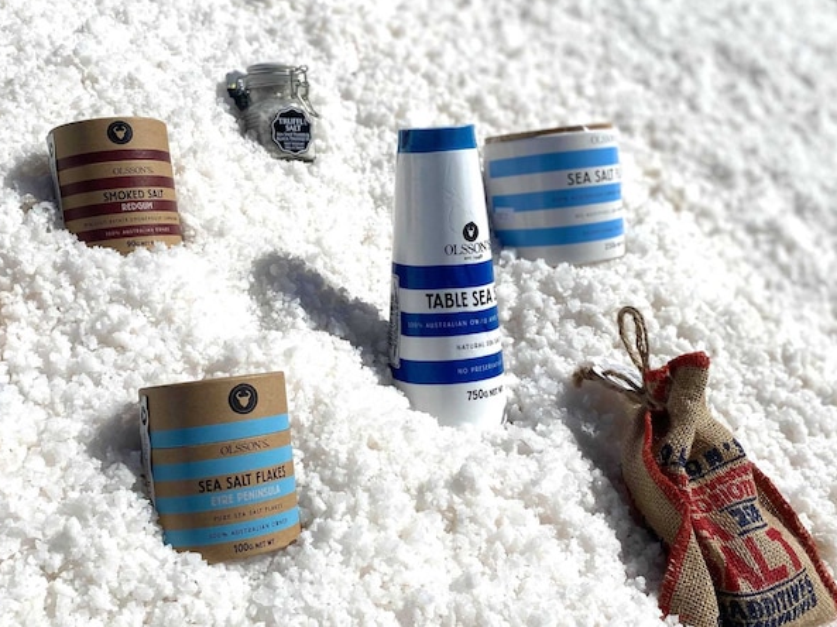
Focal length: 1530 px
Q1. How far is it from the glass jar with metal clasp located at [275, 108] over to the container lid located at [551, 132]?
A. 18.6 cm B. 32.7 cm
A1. A. 18.6 cm

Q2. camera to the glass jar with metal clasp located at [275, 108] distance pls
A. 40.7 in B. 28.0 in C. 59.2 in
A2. A. 40.7 in

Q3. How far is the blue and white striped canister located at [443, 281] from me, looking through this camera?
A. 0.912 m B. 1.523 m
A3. A. 0.912 m

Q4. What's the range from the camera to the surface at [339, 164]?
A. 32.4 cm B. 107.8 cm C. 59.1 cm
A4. B. 107.8 cm

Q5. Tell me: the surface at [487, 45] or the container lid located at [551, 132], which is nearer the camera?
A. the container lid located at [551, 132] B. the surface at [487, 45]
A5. A. the container lid located at [551, 132]

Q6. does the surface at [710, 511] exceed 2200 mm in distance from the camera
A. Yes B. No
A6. B. No

